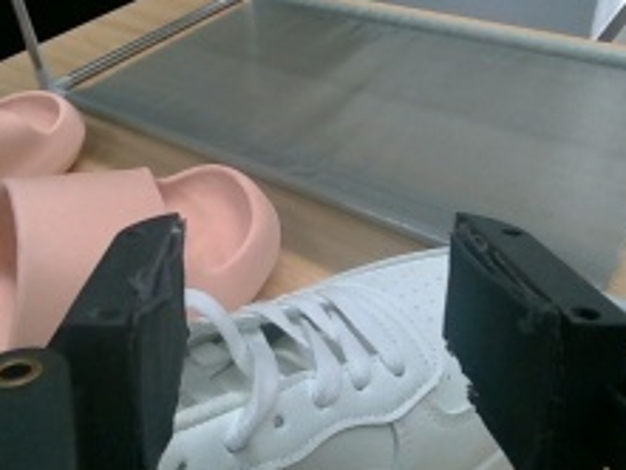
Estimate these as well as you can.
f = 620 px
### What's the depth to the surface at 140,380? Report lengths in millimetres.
~72 mm

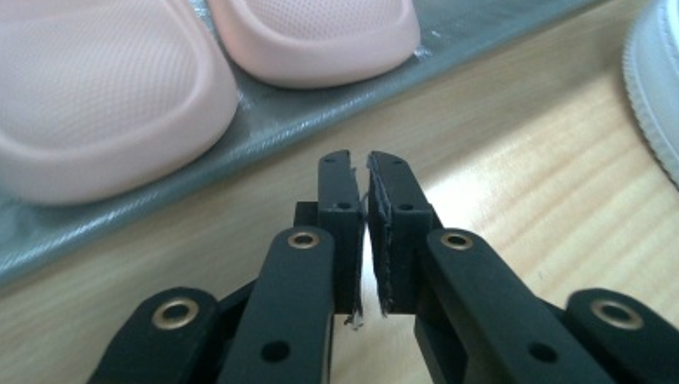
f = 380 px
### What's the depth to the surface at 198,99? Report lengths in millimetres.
~128 mm

